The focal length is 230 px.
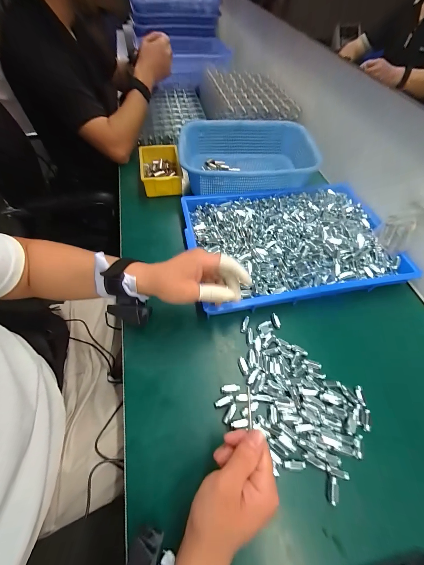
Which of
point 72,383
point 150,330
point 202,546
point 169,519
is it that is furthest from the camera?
point 72,383

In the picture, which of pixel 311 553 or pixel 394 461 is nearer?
pixel 311 553

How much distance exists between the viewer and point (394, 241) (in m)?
0.46

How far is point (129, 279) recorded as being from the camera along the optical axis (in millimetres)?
308

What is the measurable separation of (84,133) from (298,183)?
560 mm

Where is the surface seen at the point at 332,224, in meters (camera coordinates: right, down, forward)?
(0.254, -0.123, 0.475)

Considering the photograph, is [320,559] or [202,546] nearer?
[202,546]

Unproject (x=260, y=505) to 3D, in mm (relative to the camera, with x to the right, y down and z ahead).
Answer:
(45, 209, 212)

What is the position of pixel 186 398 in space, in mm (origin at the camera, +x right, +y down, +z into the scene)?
(-37, 171, 330)

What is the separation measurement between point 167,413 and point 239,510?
0.14 metres

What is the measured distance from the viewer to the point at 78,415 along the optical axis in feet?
1.37

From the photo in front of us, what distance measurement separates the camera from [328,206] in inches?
20.47

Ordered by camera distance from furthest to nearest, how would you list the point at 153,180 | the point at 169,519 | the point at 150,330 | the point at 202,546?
the point at 153,180 → the point at 150,330 → the point at 169,519 → the point at 202,546

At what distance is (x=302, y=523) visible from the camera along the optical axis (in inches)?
10.82

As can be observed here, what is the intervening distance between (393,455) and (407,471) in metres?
0.02

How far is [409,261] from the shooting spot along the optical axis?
442 mm

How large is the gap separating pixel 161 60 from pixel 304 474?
89.0 centimetres

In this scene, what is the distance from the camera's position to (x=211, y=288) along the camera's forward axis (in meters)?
0.30

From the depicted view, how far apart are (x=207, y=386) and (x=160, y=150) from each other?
589 mm

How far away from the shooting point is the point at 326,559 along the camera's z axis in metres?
0.26

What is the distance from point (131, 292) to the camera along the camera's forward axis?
1.047 ft

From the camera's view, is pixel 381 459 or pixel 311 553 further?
pixel 381 459

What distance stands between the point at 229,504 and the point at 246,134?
768 mm
